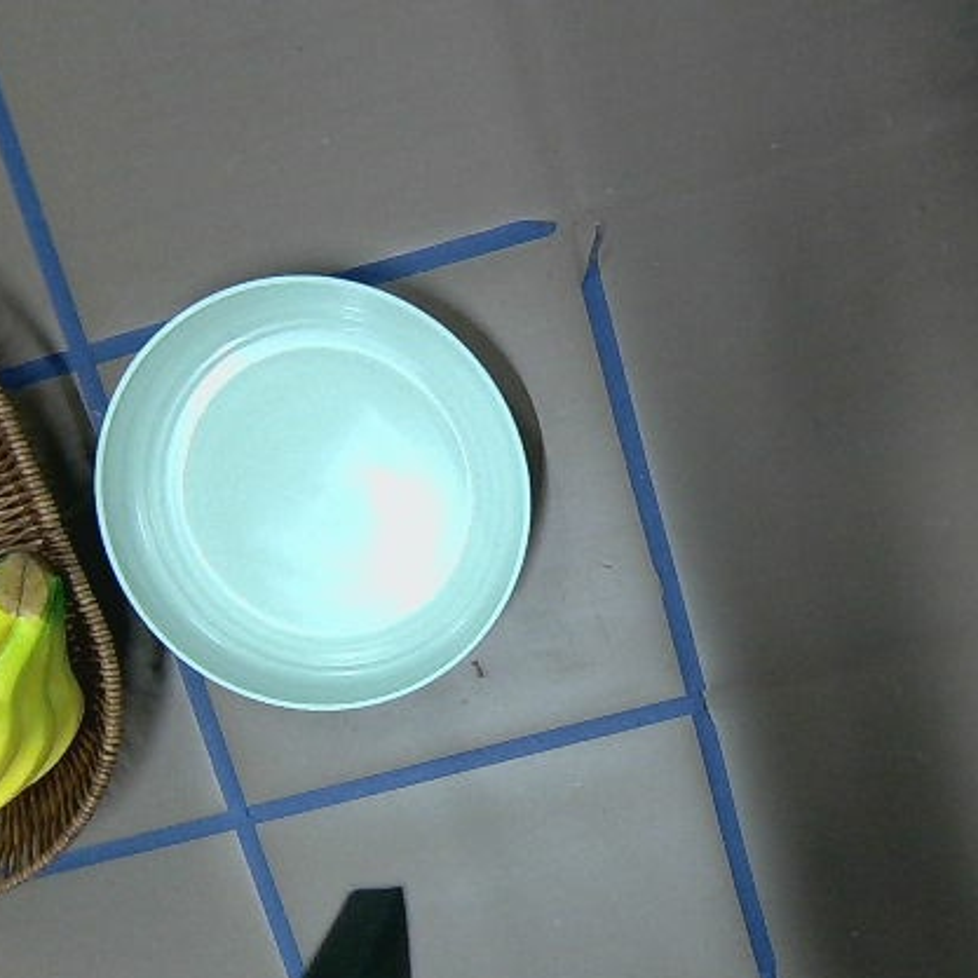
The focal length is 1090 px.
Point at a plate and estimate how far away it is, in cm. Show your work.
Position in the image: (315, 491)
Opposite edges: (213, 294), (411, 691)
Size in the image = sqrt((411 - 213)^2 + (691 - 294)^2) = 444 px
Physical size: about 19.8 cm
Distance from the camera = focal length * physical size / size in the image = 1090 * 19.8 / 444 = 48.6 cm
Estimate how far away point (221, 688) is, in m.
0.529
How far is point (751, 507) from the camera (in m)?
0.515
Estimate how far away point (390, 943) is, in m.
0.138
